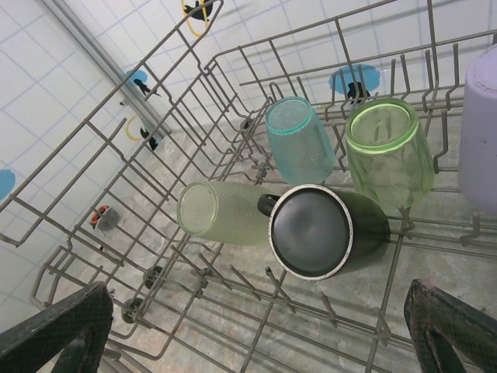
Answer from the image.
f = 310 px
(1) Is the teal cup at (299, 141) supposed to come closer to the camera or go farther from the camera to get to the lavender cup at (484, 132)? Answer in JSON.
Solution: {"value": "closer"}
(2) The frosted pale green cup at (221, 214) stays where it is. Does the teal cup at (299, 141) need to move up or down in the image to get there? Answer in JSON.
Solution: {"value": "down"}
(3) The frosted pale green cup at (221, 214) is fixed. To meet it, should the lavender cup at (484, 132) go farther from the camera or closer to the camera? Reply with one of those two words. Answer in JSON.
Solution: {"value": "farther"}
